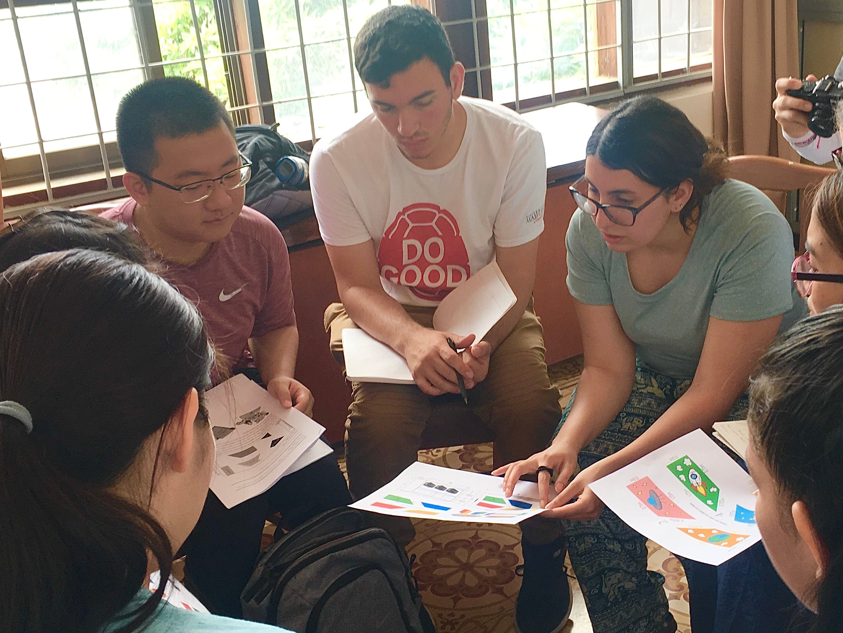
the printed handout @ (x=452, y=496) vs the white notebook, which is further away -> white notebook
